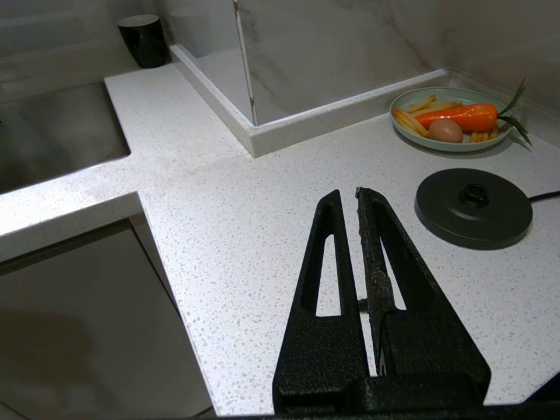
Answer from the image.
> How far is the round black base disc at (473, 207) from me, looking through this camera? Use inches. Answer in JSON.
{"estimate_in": 17.8}
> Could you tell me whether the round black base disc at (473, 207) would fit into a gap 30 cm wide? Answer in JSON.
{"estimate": true}
